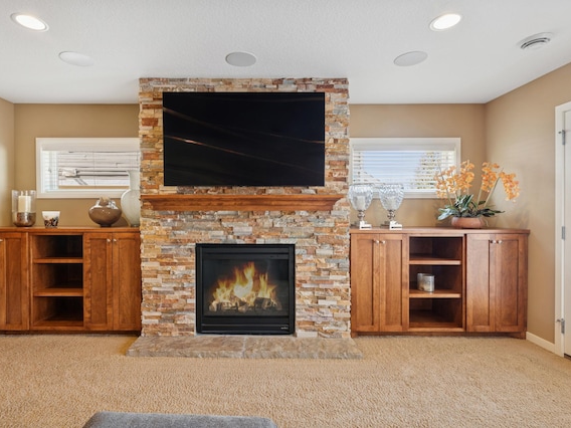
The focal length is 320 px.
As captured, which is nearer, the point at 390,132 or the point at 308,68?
the point at 308,68

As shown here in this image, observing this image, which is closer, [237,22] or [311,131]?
[237,22]

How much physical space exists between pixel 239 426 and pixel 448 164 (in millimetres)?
3518

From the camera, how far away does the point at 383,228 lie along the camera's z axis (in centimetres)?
323

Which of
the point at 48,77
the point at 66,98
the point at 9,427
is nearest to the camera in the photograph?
the point at 9,427

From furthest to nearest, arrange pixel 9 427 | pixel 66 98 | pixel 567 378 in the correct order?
pixel 66 98, pixel 567 378, pixel 9 427

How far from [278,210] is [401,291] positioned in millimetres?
1423

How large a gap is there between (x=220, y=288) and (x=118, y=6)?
229cm

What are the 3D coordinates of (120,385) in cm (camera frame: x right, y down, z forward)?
(-115, 119, 223)

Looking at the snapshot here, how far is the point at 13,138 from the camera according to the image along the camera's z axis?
3.61 meters

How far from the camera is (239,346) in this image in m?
2.73

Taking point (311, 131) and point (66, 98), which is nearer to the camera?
point (311, 131)

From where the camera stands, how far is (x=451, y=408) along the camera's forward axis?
197cm

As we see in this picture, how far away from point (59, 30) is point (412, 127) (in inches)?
132

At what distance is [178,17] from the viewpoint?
201 cm

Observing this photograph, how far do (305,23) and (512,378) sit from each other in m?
2.89

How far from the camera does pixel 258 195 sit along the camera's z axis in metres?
2.72

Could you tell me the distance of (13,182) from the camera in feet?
11.8

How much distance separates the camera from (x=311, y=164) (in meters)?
2.89

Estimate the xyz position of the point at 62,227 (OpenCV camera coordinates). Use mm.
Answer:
(-2234, 137, 3214)

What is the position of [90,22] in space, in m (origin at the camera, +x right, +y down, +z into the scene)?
(-1.25, -1.23, 2.05)

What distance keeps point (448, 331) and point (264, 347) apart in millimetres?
1784

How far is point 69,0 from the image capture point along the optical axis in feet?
6.04
